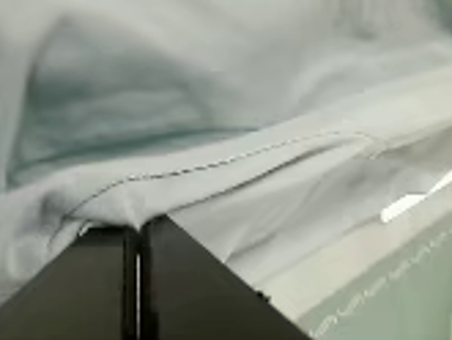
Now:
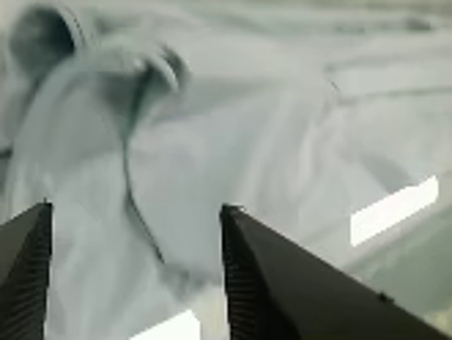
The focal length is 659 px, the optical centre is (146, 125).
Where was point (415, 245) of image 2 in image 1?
[426, 250]
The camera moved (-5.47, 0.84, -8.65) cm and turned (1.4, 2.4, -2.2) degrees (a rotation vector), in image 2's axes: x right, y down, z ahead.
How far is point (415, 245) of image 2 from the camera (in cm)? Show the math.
Same point in image 1: (426, 250)
Lens distortion: small
With the camera's turn undone = (426, 250) rotated by (-1.4, -2.4, 2.2) degrees = (390, 275)
Parallax in y = 275 - 245 = 30 px
Pixels from centre = 275 - 125 = 150 px
Depth = (focal length · move down - pixels from centre · move ahead) / parallax = (659 · 0.84 - 150 · (-8.65)) / 30 = (553.56 - (-1297.5)) / 30 = 1851.06 / 30 = 61.7 cm
